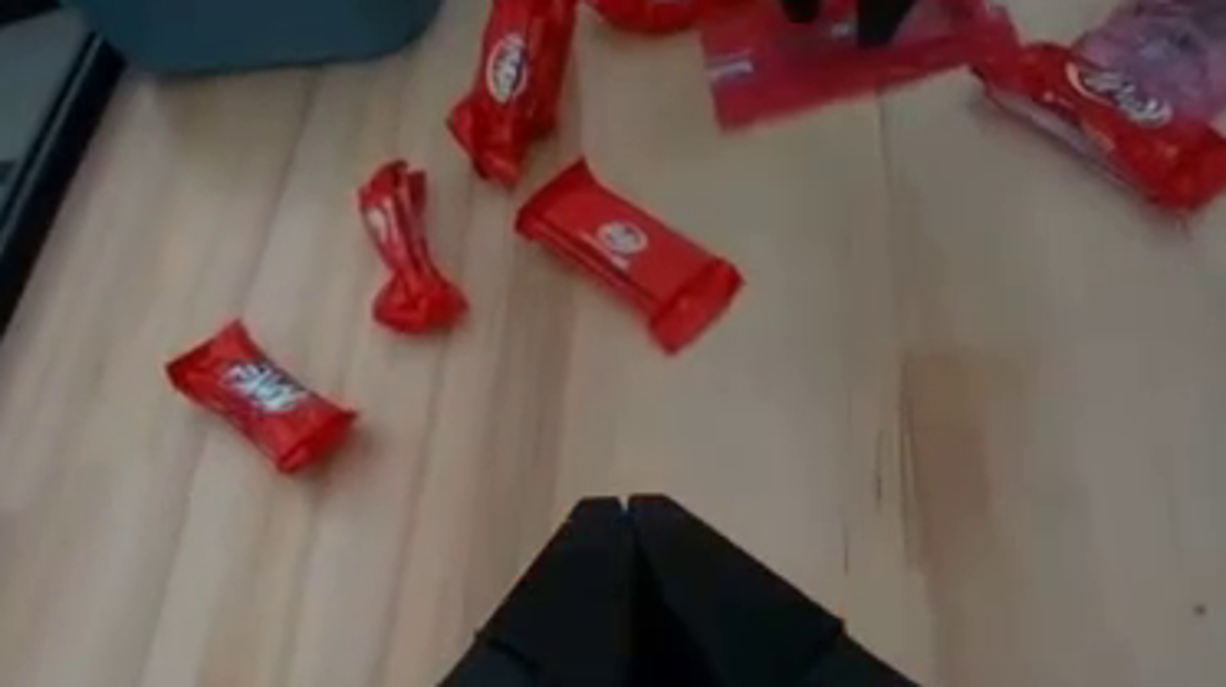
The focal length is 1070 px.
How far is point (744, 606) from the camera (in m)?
0.078
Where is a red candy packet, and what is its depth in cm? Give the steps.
Position in the image: (501, 119)
Edge pixels: (480, 61), (560, 91)
Span in pixels = sqrt((560 - 480)^2 + (91 - 61)^2) = 85 px
True span: about 3.6 cm
Distance = focal length * true span / span in pixels = 1070 * 3.6 / 85 = 45.3 cm
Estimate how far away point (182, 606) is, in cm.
37.2
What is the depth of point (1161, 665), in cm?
26.6
